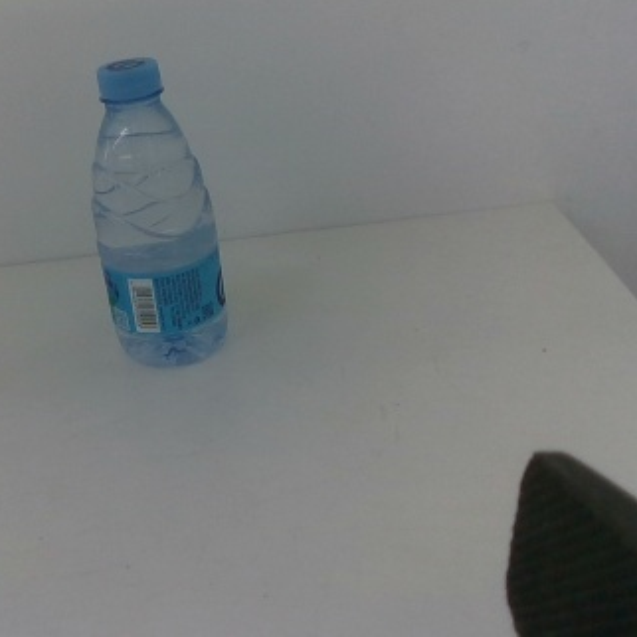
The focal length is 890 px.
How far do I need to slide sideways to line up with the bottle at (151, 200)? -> left by 1.2 inches
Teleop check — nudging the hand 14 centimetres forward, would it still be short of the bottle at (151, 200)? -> yes
